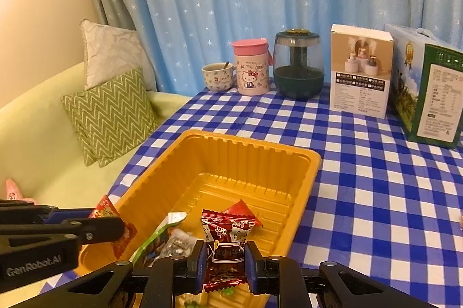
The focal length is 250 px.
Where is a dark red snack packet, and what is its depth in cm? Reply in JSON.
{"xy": [226, 231], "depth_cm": 14.2}
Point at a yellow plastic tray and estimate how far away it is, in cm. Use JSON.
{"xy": [206, 171], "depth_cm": 41.1}
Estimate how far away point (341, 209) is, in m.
0.32
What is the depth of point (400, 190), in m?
0.32
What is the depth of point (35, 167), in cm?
98.9
